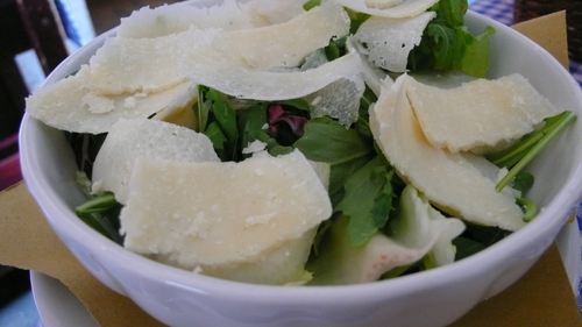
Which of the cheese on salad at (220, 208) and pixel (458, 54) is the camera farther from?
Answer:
pixel (458, 54)
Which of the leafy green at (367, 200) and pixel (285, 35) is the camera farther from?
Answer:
pixel (285, 35)
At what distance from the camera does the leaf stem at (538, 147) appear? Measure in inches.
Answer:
10.4 inches
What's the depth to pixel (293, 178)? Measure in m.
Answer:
0.233 meters
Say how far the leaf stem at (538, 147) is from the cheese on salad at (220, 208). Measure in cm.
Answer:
10.9 centimeters
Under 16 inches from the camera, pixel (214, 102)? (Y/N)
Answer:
Y
